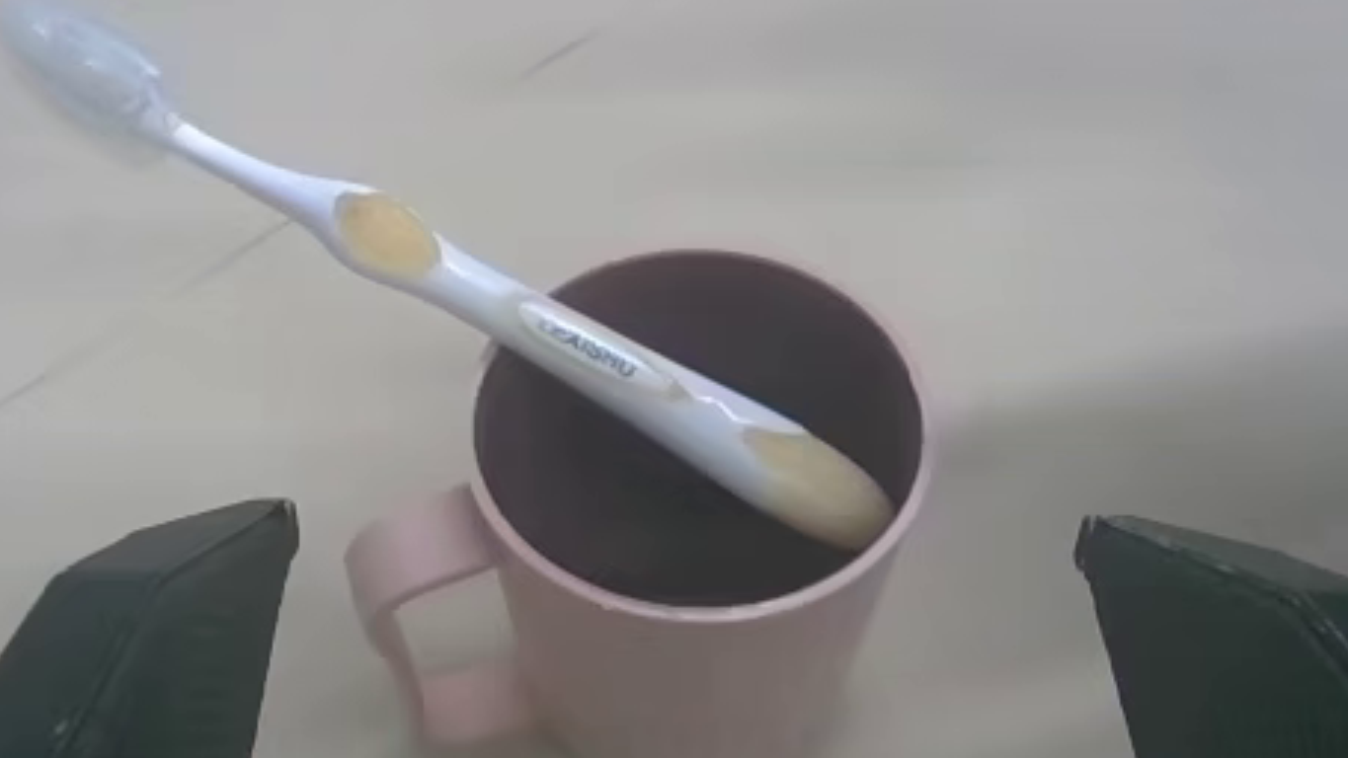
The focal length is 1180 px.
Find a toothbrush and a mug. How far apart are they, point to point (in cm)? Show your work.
Toothbrush: at (768, 460), depth ≈ 20.6 cm
Mug: at (688, 632), depth ≈ 19.7 cm
Difference in the image plane ≈ 3.2 cm
Depth difference = 20.6 - 19.7 = 0.9 cm
Total distance = sqrt(difference in the image plane^2 + depth difference^2) = sqrt(3.2^2 + 0.9^2) = 3.3 cm
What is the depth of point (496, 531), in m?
0.210
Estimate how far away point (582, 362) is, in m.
0.210
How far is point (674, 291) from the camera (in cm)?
23.6
